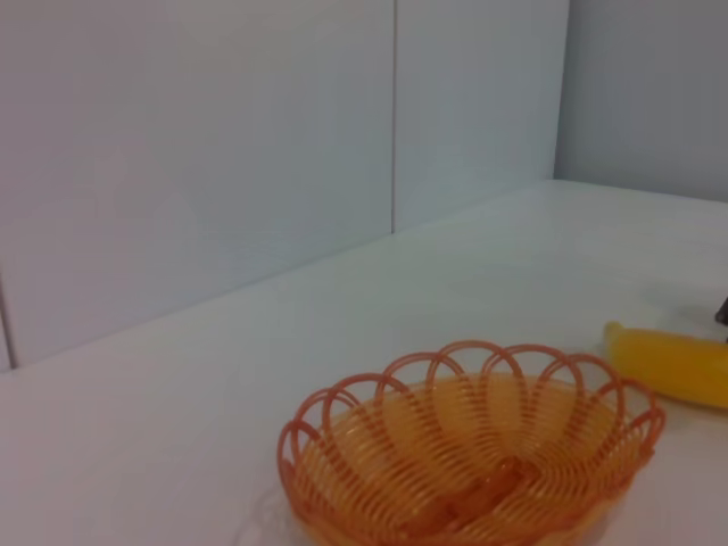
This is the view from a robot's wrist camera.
pixel <689, 33> depth estimate ... 81.9 centimetres
pixel <109, 468> distance from viewpoint ... 34.6 centimetres
lens-to-tiled wall seen at <228, 135> distance ... 52.1 centimetres
distance from camera to pixel <289, 383> ... 42.4 centimetres
measured depth of pixel <722, 295> ... 55.5 centimetres
pixel <204, 127> observed depth ... 50.3 centimetres
pixel <365, 331> z-depth ... 49.4 centimetres
